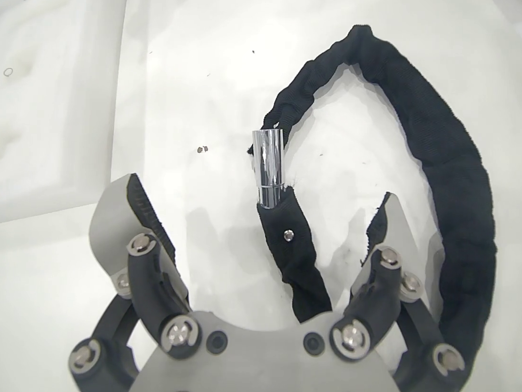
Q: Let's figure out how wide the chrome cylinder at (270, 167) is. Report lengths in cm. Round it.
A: roughly 2 cm
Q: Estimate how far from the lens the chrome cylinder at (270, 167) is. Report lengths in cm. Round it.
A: I'd say 14 cm.
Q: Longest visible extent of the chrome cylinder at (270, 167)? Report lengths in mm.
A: Somewhere around 48 mm.
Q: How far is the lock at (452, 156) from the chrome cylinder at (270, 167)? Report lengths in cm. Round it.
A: 11 cm
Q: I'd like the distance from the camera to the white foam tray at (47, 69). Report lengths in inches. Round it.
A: Maybe 8 in.
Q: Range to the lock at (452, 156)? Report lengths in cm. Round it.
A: Close to 13 cm.
